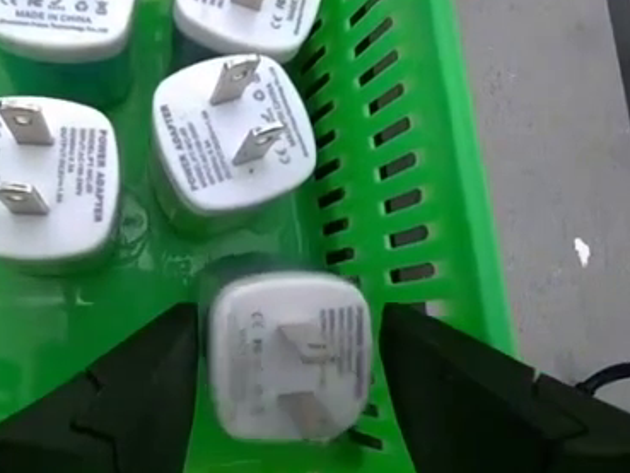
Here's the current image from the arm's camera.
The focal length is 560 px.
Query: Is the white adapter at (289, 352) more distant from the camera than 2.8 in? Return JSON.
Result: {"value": true}
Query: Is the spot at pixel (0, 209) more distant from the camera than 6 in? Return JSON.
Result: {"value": false}
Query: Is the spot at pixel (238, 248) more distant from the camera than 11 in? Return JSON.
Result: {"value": false}
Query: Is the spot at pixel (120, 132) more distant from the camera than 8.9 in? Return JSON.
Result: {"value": false}
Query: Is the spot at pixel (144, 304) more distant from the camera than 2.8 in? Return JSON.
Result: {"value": true}
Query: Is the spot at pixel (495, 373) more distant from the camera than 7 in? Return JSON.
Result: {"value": false}
